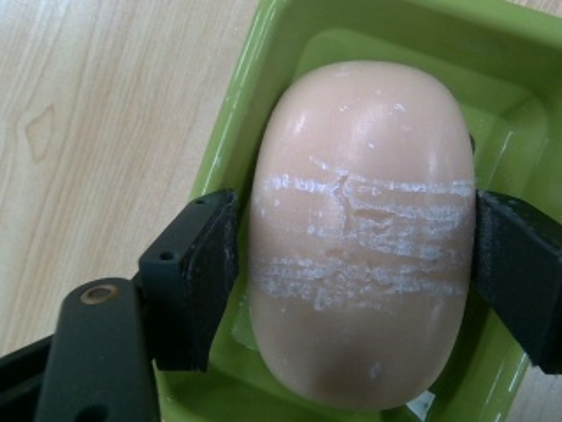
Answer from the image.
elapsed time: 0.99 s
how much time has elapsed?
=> 0.99 s
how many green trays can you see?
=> there is one green tray.
Report the depth value at the pale pink soap bar at pixel column 364, row 176. [m] Answer in a sentence.
=> In this image, the depth of the pale pink soap bar at pixel column 364, row 176 is roughly 0.075 metres.
Taking 0.04 metres as the threshold, is point column 475, row 211 beyond it from the camera? True or false?
=> True
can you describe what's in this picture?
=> a black gripper is around a pale pink, soap-like bar with white scuffed lines across it, sitting in a green tray on a light wood surface.
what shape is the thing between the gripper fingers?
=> a rounded oval
Please tell me the depth of point column 533, row 183 as seen from the camera. [m] Answer in a sentence.
=> The distance between the lens and point column 533, row 183 is 0.101 metres.
